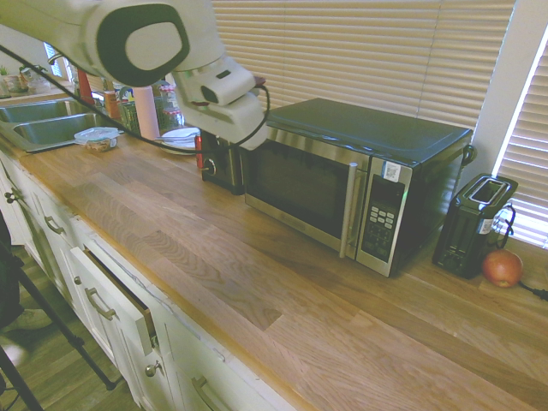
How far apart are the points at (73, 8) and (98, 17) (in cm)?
9.5
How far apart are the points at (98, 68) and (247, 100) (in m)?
0.187
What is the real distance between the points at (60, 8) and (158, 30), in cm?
14.6
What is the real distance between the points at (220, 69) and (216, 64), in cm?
0.9
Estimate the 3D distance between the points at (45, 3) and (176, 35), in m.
0.164
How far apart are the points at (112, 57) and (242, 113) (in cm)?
16.9
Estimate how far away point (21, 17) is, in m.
0.393
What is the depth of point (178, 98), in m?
0.583
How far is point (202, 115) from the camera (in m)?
0.553
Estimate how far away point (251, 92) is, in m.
0.480
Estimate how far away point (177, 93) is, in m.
0.572
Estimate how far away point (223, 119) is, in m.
0.511
